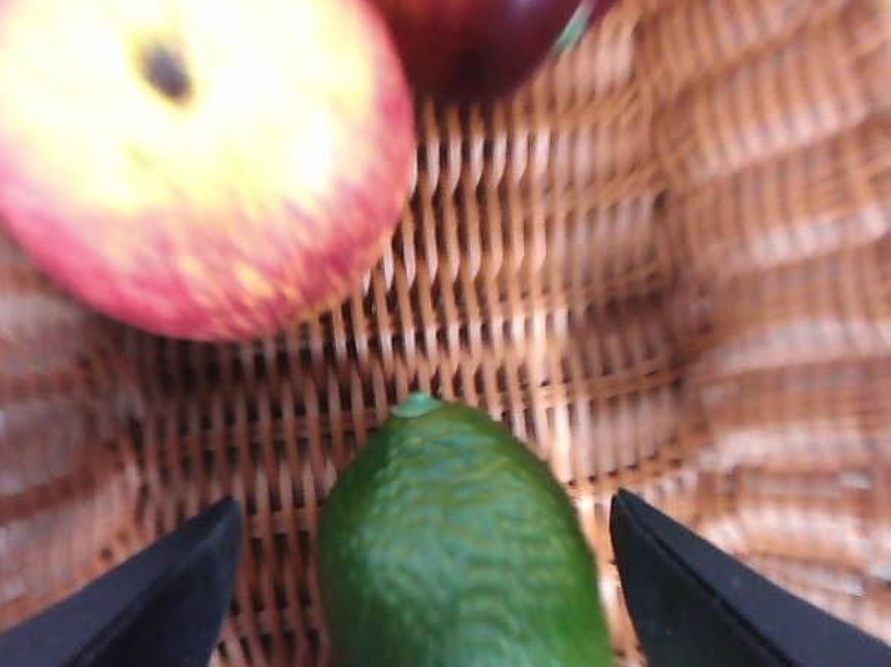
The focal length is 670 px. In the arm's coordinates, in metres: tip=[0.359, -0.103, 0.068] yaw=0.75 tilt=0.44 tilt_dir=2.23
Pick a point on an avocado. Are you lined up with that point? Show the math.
Avocado: at (455, 574)
Going straight down, the gripper lands at: (433, 512)
Offset right in the image ≈ 0.002 m
Offset up in the image ≈ -0.008 m
Image right, in the arm's axes = (cos(yaw), sin(yaw)) = (cos(0.75), sin(0.75)) = (0.732, 0.682)
Image up, in the arm's axes = (-sin(yaw), cos(yaw)) = (-0.682, 0.732)
Move = offset right × image right + offset up × image up = 0.002 × (0.732, 0.682) + (-0.008) × (-0.682, 0.732) = (0.007, -0.004) m
Goal = tip + move = (0.359, -0.103) + (0.007, -0.004) = (0.366, -0.107) m
Distance to move = √(0.007² + (-0.004)²) = 0.008 m
Lined up (within 0.02 m)? 0.008 < 0.02, so yes
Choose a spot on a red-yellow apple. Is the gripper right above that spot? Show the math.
Red-yellow apple: at (182, 160)
Going straight down, the gripper lands at: (433, 512)
Offset right in the image ≈ -0.037 m
Offset up in the image ≈ 0.054 m
Image right, in the arm's axes = (cos(yaw), sin(yaw)) = (cos(0.75), sin(0.75)) = (0.732, 0.682)
Image up, in the arm's axes = (-sin(yaw), cos(yaw)) = (-0.682, 0.732)
Move = offset right × image right + offset up × image up = -0.037 × (0.732, 0.682) + 0.054 × (-0.682, 0.732) = (-0.064, 0.014) m
Goal = tip + move = (0.359, -0.103) + (-0.064, 0.014) = (0.295, -0.089) m
Distance to move = √((-0.064)² + 0.014²) = 0.066 m
Lined up (within 0.02 m)? 0.066 ≥ 0.02, so no
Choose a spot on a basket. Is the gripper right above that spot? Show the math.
Basket: at (566, 336)
Going straight down, the gripper lands at: (433, 512)
Offset right in the image ≈ 0.034 m
Offset up in the image ≈ 0.037 m
Image right, in the arm's axes = (cos(yaw), sin(yaw)) = (cos(0.75), sin(0.75)) = (0.732, 0.682)
Image up, in the arm's axes = (-sin(yaw), cos(yaw)) = (-0.682, 0.732)
Move = offset right × image right + offset up × image up = 0.034 × (0.732, 0.682) + 0.037 × (-0.682, 0.732) = (0.000, 0.050) m
Goal = tip + move = (0.359, -0.103) + (0.000, 0.050) = (0.359, -0.053) m
Distance to move = √(0.000² + 0.050²) = 0.050 m
Lined up (within 0.02 m)? 0.050 ≥ 0.02, so no
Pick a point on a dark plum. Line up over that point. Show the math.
Dark plum: at (477, 31)
Going straight down, the gripper lands at: (433, 512)
Offset right in the image ≈ 0.007 m
Offset up in the image ≈ 0.087 m
Image right, in the arm's axes = (cos(yaw), sin(yaw)) = (cos(0.75), sin(0.75)) = (0.732, 0.682)
Image up, in the arm's axes = (-sin(yaw), cos(yaw)) = (-0.682, 0.732)
Move = offset right × image right + offset up × image up = 0.007 × (0.732, 0.682) + 0.087 × (-0.682, 0.732) = (-0.054, 0.068) m
Goal = tip + move = (0.359, -0.103) + (-0.054, 0.068) = (0.305, -0.035) m
Distance to move = √((-0.054)² + 0.068²) = 0.087 m
Lined up already (within 0.02 m)? 0.087 ≥ 0.02, so no
